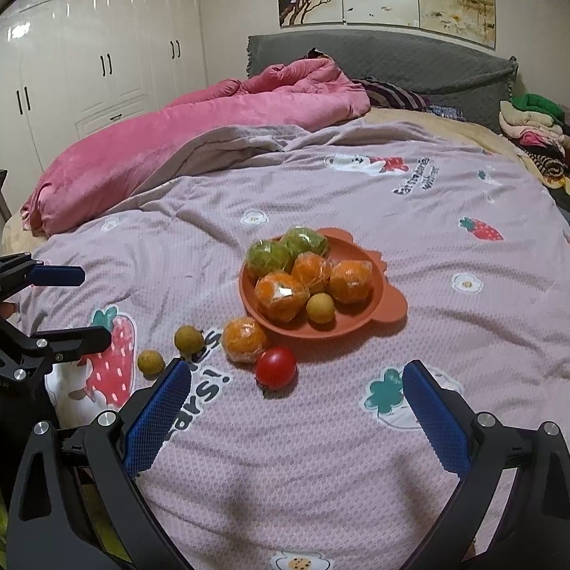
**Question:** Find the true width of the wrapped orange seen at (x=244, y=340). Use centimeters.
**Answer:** About 3.7 cm, judging by the image.

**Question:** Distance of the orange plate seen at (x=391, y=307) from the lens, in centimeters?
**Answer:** The camera is 21.1 cm from the orange plate seen at (x=391, y=307).

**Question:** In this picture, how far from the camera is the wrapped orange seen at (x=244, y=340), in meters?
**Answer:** Roughly 0.202 m from the viewpoint.

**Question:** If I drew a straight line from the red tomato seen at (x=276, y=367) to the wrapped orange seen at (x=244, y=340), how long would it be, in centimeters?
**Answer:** It comes to 3.4 cm.

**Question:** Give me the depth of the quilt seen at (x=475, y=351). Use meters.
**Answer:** Maybe 0.191 m.

